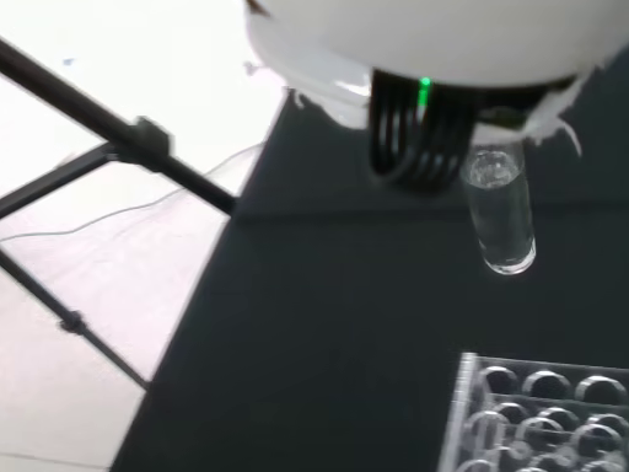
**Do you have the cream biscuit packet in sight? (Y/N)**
N

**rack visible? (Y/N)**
Y

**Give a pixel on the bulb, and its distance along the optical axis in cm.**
no bulb in this image

